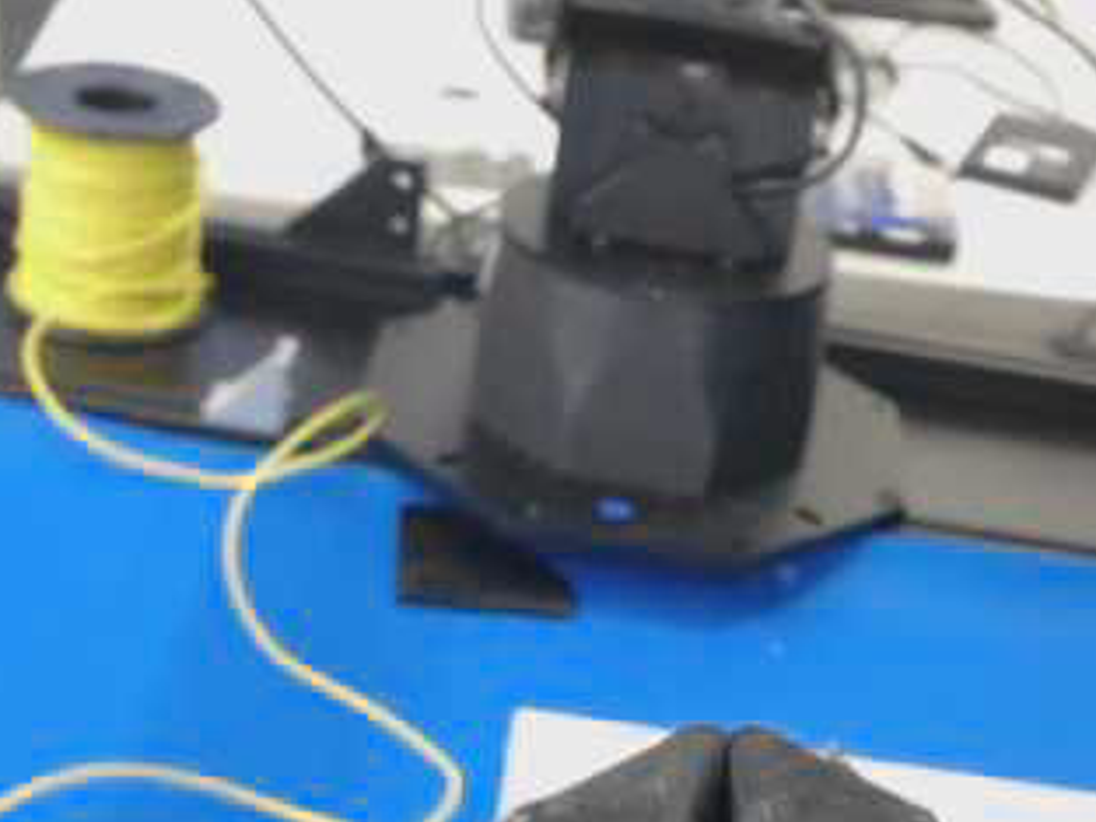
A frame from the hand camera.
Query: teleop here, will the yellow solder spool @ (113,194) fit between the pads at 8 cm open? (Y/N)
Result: Y
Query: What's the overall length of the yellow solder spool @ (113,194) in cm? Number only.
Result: 10.4
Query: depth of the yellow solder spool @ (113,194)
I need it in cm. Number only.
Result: 81.6
